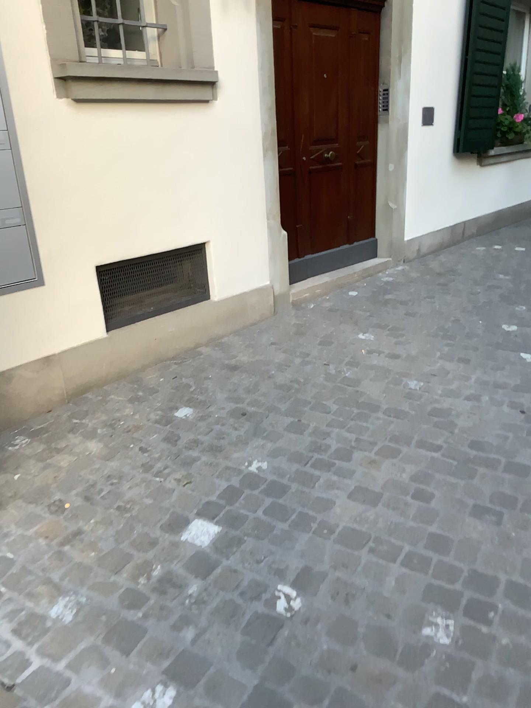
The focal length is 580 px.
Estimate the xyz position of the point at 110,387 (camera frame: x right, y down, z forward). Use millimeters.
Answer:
(-801, 213, 3045)

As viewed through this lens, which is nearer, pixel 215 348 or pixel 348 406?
pixel 348 406

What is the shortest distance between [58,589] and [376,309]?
2.86 m

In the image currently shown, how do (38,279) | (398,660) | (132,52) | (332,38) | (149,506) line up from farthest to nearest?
(332,38) > (132,52) > (38,279) > (149,506) > (398,660)

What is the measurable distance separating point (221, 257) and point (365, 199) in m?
1.84

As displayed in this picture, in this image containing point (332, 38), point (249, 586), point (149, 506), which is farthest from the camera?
point (332, 38)

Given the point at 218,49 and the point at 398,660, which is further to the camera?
the point at 218,49

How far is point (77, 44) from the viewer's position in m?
2.66

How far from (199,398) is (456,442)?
4.01 ft

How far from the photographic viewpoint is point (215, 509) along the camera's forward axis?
2074mm

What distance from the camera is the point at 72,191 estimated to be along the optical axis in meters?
2.73

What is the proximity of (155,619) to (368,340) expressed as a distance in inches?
89.0

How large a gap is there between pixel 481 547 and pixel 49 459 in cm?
169

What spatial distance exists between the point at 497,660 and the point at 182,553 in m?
0.95

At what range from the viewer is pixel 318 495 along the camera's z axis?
2125 millimetres

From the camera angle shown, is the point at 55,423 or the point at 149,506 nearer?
the point at 149,506

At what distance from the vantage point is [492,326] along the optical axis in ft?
12.0

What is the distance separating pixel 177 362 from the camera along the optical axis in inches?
131

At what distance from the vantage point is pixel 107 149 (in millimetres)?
2840

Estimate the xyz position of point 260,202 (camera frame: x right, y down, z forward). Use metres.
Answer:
(-0.03, -0.93, 3.78)

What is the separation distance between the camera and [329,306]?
4172 millimetres

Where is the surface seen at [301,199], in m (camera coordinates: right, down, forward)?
(0.27, -1.08, 4.28)

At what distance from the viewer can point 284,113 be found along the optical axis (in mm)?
4027
